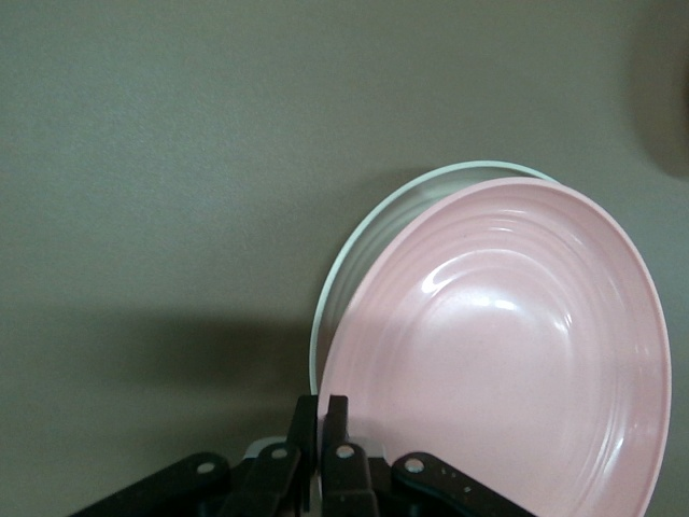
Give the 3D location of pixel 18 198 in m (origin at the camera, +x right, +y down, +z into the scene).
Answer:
(-0.142, -0.028, 0.178)

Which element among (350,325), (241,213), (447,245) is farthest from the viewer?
(241,213)

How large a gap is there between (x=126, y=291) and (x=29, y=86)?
0.315 feet

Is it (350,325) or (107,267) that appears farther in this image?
(107,267)

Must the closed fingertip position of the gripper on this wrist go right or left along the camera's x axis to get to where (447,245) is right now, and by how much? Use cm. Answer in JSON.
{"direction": "right", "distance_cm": 5.5}

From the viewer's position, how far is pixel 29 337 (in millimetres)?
181

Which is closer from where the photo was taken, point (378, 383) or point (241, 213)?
point (378, 383)

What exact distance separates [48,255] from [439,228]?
6.77 inches

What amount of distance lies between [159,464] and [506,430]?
0.173 metres

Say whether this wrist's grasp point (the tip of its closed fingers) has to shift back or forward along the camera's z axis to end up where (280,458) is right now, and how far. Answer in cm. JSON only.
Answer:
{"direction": "back", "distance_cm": 4.9}

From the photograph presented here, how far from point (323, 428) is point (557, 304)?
0.493ft

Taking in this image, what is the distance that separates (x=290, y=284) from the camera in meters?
0.214

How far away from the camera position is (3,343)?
17.8cm

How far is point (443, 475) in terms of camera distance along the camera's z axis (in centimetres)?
10.5

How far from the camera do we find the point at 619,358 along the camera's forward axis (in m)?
0.224

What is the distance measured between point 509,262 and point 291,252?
0.108 metres

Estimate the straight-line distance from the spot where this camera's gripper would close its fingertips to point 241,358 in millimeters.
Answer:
63

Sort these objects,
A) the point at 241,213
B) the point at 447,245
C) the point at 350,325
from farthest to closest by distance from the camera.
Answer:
1. the point at 241,213
2. the point at 447,245
3. the point at 350,325

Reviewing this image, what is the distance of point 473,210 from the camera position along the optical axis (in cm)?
18.6

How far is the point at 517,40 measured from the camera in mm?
249

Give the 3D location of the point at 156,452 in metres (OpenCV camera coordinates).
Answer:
(-0.091, 0.091, 0.198)

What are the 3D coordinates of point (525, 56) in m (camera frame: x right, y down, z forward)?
(0.108, -0.125, 0.251)

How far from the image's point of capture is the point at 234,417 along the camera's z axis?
20.8cm

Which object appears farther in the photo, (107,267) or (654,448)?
(654,448)

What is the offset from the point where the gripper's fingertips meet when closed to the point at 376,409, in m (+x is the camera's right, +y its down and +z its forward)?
(0.022, -0.001, 0.011)

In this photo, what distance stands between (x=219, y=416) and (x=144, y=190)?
11.5 cm

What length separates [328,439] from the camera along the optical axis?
0.128 meters
